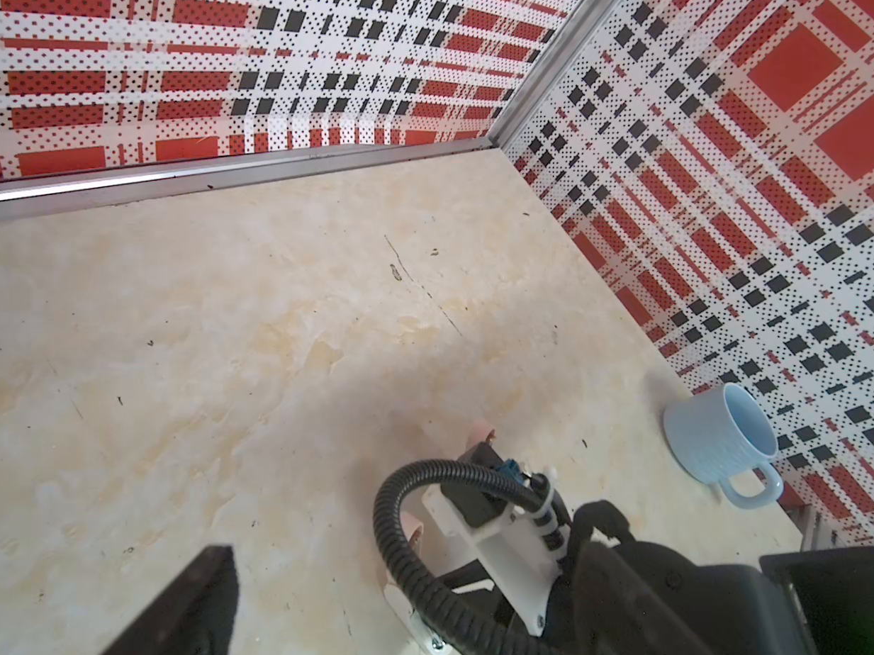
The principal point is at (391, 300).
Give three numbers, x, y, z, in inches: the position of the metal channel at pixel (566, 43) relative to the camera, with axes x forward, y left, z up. (30.4, -10.3, 15.2)
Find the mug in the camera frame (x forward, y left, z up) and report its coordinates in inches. (22.8, -14.8, -5.6)
